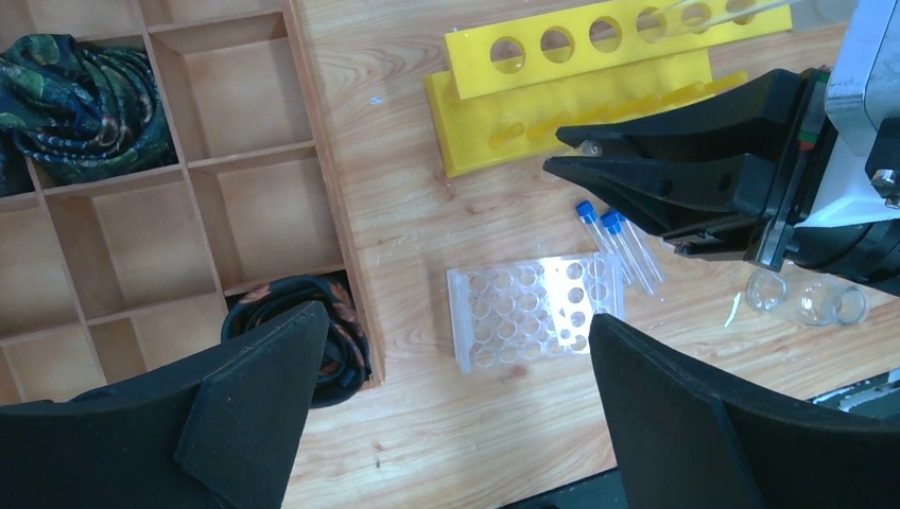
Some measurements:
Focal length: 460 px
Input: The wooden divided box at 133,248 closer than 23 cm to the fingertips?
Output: No.
